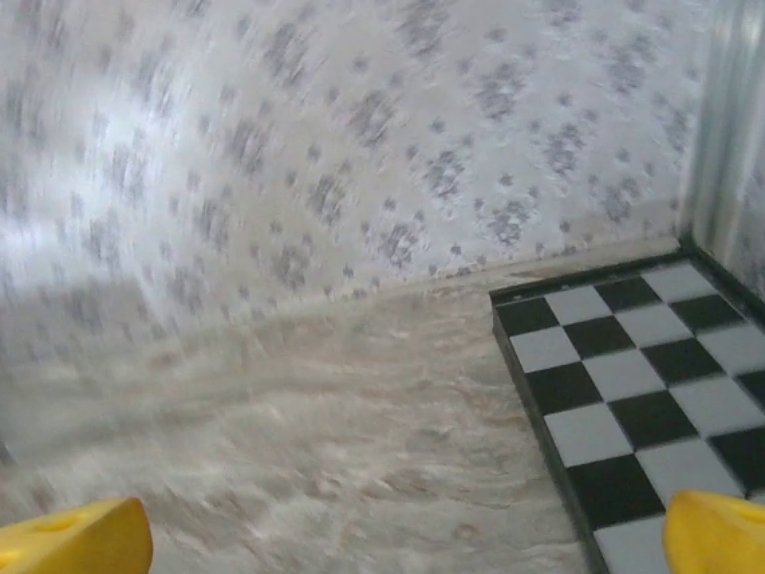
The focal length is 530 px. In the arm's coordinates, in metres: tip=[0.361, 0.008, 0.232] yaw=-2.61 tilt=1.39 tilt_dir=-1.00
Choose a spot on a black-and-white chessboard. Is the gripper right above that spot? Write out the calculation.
Black-and-white chessboard: pixel (658, 388)
Spot straight below the gripper: below the image
Error right in the image ≈ 0.130 m
Error up in the image ≈ 0.186 m
Image right, in the arm's axes = (cos(yaw), sin(yaw)) = (cos(-2.61), sin(-2.61)) = (-0.862, -0.507)
Image up, in the arm's axes = (-sin(yaw), cos(yaw)) = (0.507, -0.862)
Move = error right × image right + error up × image up = 0.130 × (-0.862, -0.507) + 0.186 × (0.507, -0.862) = (-0.018, -0.226) m
Goal = tip + move = (0.361, 0.008) + (-0.018, -0.226) = (0.343, -0.218) m
Distance to move = √((-0.018)² + (-0.226)²) = 0.227 m
Lined up (within 0.02 m)? 0.227 ≥ 0.02, so no
